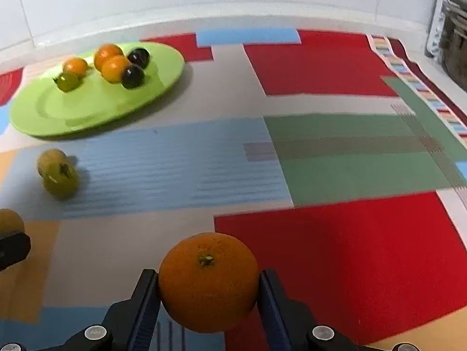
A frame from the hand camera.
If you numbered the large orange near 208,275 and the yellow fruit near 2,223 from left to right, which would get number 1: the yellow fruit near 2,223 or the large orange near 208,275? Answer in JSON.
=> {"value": "the yellow fruit"}
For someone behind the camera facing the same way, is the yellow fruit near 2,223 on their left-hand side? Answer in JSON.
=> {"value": "yes"}
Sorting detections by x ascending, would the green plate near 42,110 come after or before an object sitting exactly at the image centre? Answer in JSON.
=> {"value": "before"}
